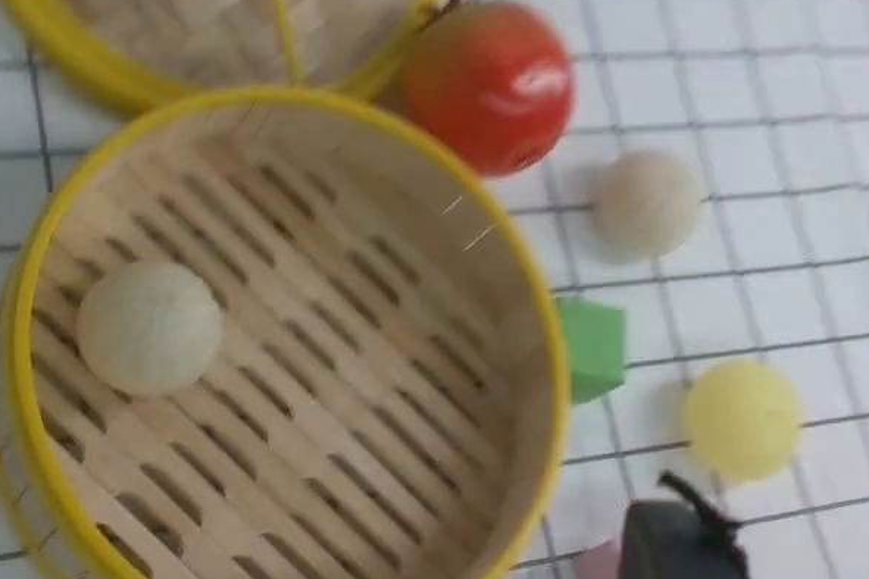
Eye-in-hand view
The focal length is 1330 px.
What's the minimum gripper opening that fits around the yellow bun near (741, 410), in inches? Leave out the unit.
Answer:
2.0
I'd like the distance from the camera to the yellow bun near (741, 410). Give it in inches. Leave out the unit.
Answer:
22.3
